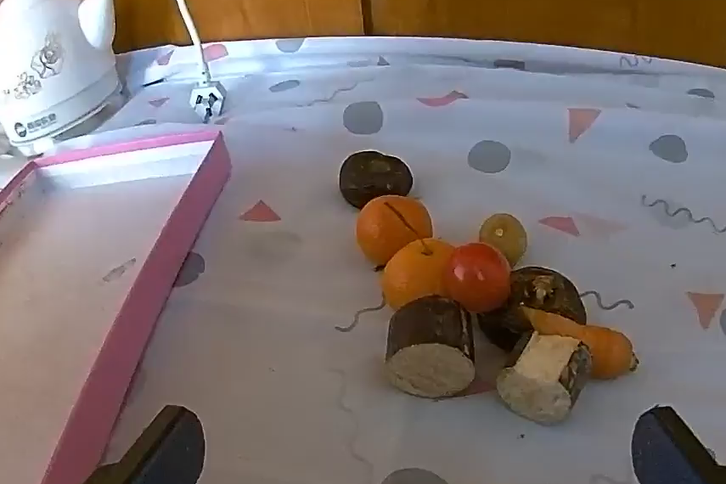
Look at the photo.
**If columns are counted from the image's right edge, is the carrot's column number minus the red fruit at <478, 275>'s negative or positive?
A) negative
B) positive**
A) negative

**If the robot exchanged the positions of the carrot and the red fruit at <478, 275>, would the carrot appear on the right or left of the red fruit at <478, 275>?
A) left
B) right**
A) left

